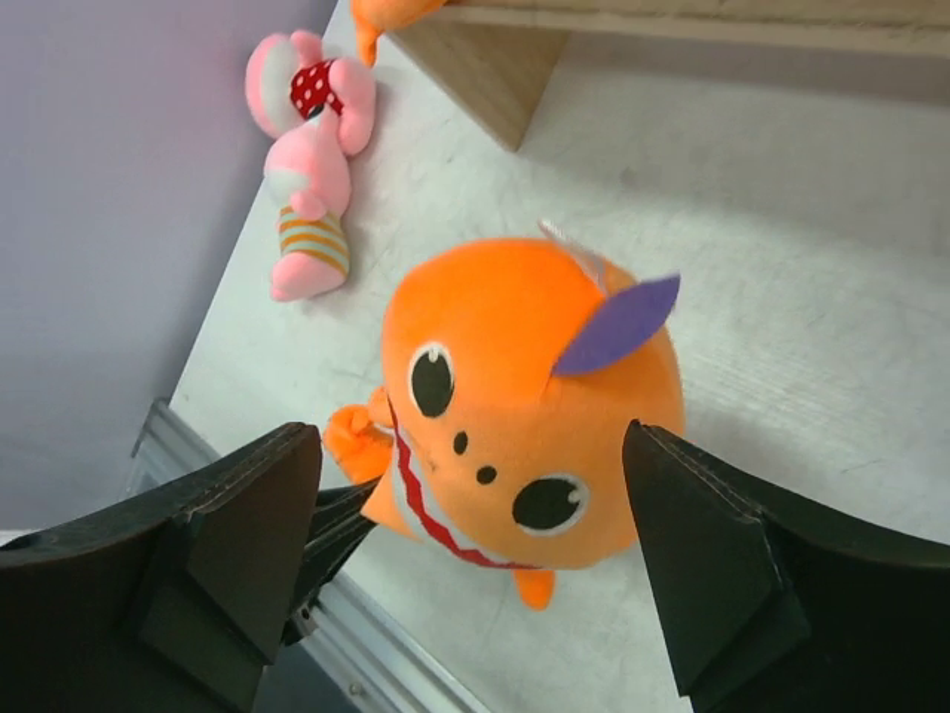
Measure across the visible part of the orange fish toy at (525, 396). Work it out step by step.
Physical size ≈ 11.0 cm
Edges: (446, 551), (597, 256)
Apparent size = √((597 − 446)² + (551 − 256)²) = 331 px
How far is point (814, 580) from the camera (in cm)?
6.8
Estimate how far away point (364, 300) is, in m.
0.62
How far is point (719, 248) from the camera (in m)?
0.43
